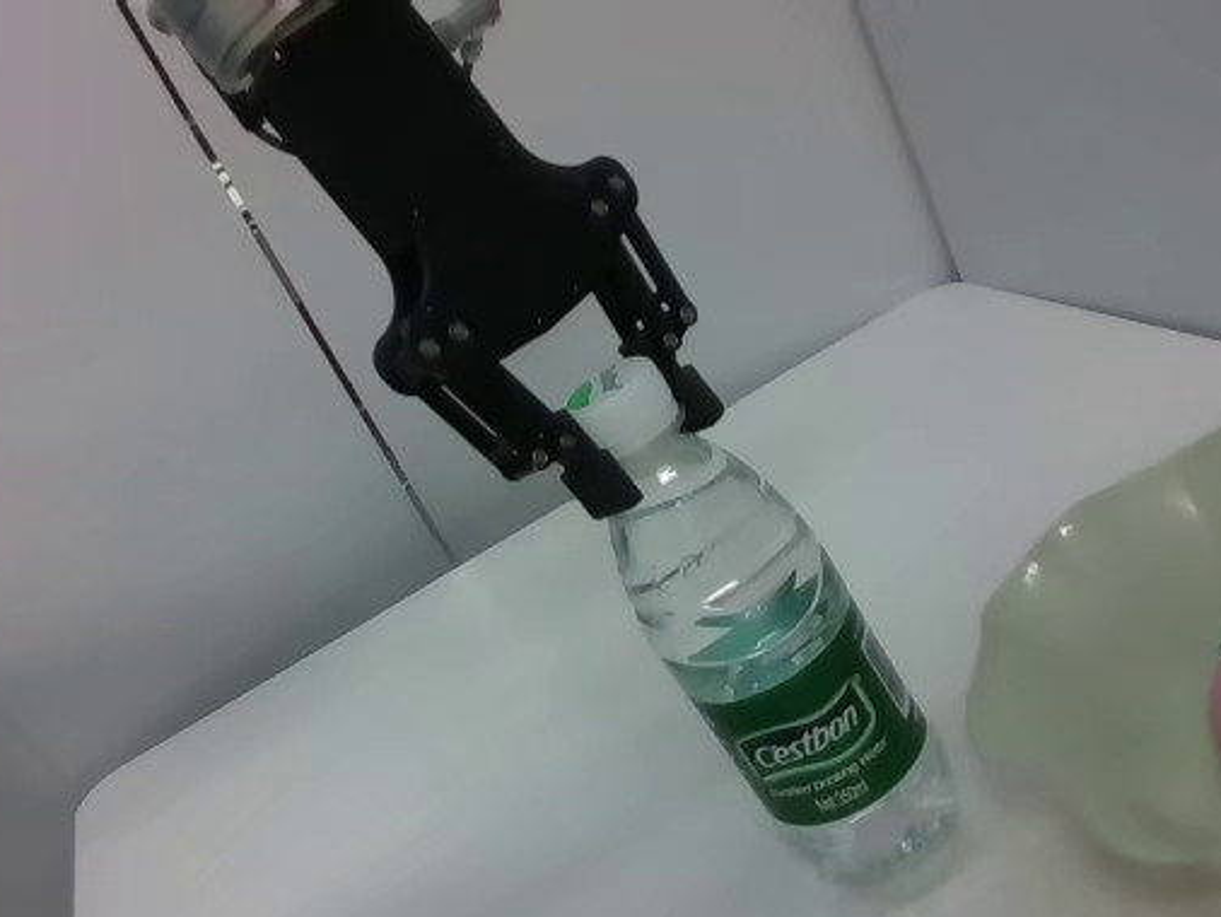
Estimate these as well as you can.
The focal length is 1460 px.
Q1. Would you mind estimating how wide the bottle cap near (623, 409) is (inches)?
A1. roughly 1.0 inches

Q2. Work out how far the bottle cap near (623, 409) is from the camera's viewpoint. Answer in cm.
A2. Depth: 40.2 centimetres.

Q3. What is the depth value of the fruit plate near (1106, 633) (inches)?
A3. Somewhere near 19.4 inches.

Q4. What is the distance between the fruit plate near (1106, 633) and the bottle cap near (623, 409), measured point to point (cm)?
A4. Roughly 19.6 centimetres in a straight line.

